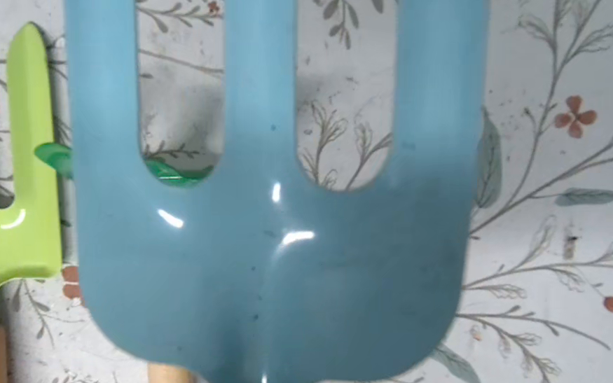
Input: how far between the surface at x=597, y=308 and the surface at x=62, y=249
(in inches)
Output: 8.5
Input: how far between the surface at x=401, y=123 and the surface at x=503, y=267
(in inches)
Output: 5.3
Input: how far between the surface at x=93, y=360 and the surface at x=331, y=82
(in inches)
Output: 5.5
Input: Where along the depth axis is the surface at x=401, y=123, counting from the camera (inches)?
Output: 3.2
Input: From the camera, how far is the surface at x=331, y=82 (inches)?
Output: 7.4
Input: Camera-to-surface at x=62, y=249 range (inches)?
Output: 7.1
